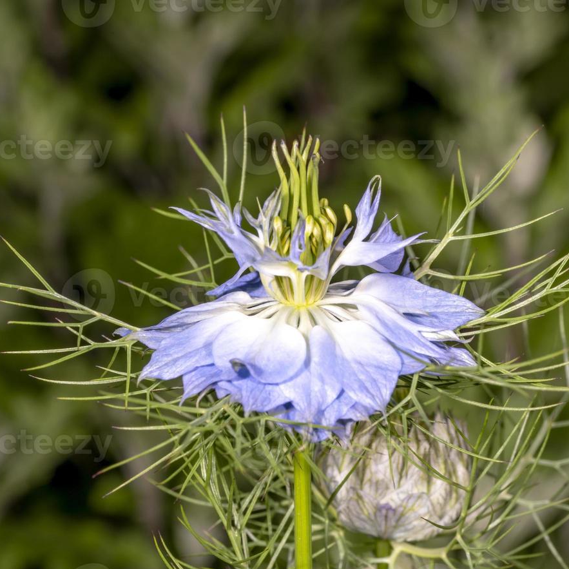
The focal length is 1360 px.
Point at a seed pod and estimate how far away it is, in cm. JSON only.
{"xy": [399, 482], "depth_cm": 16.8}
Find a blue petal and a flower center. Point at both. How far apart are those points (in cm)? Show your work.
Blue petal: at (420, 301), depth ≈ 15.6 cm
Flower center: at (301, 205), depth ≈ 16.5 cm
Offset across the image ≈ 1.8 cm
Depth offset = 16.5 - 15.6 = 0.9 cm
Straight-line distance = sqrt(offset across the image^2 + depth offset^2) = sqrt(1.8^2 + 0.9^2) = 2.0 cm
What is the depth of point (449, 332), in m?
0.155
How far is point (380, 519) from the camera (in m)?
0.169
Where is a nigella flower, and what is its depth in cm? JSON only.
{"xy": [306, 310], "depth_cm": 16.3}
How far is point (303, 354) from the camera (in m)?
0.151
